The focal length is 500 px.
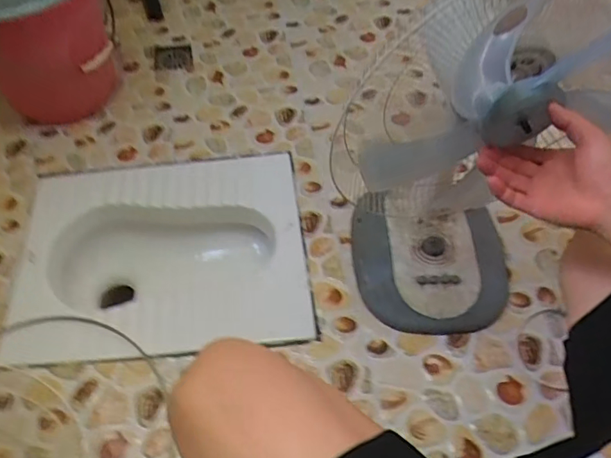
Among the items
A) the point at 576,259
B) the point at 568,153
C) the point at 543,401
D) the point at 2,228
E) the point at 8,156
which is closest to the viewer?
the point at 568,153

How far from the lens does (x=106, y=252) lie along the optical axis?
103.8 cm

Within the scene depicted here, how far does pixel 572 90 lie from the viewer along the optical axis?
0.55 metres

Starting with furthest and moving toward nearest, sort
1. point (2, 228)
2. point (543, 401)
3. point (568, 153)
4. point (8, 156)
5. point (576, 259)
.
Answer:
point (8, 156), point (2, 228), point (543, 401), point (576, 259), point (568, 153)

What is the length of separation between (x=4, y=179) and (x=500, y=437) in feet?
3.45

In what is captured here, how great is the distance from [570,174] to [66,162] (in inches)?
38.03

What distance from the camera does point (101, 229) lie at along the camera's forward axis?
1035mm

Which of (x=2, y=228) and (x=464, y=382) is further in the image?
(x=2, y=228)

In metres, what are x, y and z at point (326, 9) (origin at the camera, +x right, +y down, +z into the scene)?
(0.055, -0.592, 1.349)

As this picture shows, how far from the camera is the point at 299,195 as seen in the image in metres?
0.99

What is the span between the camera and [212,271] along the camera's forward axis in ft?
3.03

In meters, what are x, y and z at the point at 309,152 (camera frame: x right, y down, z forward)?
(0.006, -0.159, 1.047)

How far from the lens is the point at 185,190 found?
1.11 meters

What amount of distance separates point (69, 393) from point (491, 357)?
0.67m

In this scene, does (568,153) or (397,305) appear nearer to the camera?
(568,153)

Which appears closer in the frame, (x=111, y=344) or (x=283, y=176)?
(x=111, y=344)

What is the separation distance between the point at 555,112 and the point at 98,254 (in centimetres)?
87.7

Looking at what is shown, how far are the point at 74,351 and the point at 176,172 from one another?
44.0 centimetres

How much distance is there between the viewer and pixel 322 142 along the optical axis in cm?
106.6

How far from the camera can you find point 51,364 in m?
0.79

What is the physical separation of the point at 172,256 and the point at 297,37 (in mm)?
728

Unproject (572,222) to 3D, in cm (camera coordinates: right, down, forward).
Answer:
(26.0, -0.7, 50.7)

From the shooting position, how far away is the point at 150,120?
117.3 cm
